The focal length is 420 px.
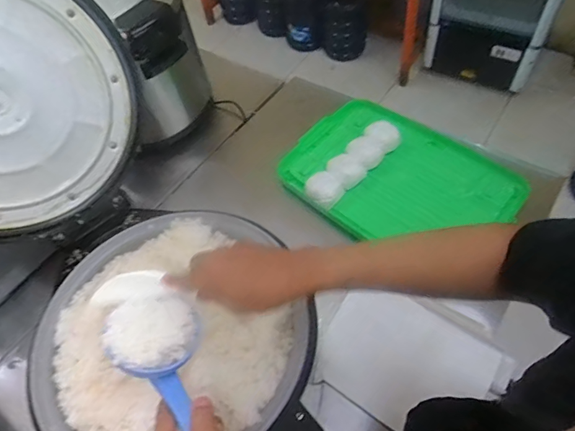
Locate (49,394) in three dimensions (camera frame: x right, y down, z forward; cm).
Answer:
(-29.4, 22.1, 51.7)

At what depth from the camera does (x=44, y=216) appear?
610 millimetres

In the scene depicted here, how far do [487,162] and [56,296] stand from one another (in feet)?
3.19

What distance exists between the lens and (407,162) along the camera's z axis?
1.09m

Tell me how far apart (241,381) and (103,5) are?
1.06 m

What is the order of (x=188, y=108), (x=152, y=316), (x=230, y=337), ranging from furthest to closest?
1. (x=188, y=108)
2. (x=230, y=337)
3. (x=152, y=316)

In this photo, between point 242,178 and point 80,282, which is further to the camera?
point 242,178

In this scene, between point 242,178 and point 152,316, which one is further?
point 242,178

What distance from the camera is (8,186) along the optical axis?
583 mm

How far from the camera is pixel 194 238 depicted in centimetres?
64.0

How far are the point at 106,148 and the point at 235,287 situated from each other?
34.8 cm

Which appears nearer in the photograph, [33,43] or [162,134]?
[33,43]

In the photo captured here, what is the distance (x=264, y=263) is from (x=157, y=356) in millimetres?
138

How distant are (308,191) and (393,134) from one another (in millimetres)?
286

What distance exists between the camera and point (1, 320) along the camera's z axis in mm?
988

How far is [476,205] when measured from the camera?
1.03m

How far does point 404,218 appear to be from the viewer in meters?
1.03

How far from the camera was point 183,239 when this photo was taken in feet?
2.10

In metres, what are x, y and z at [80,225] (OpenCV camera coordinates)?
(-0.312, 0.015, 0.631)

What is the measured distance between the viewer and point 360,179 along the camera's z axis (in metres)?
1.04

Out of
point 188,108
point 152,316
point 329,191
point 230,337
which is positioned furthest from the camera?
point 188,108

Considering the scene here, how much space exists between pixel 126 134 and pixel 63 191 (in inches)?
4.89

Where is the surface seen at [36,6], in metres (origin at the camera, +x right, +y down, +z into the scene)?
(-0.340, -0.283, 0.565)
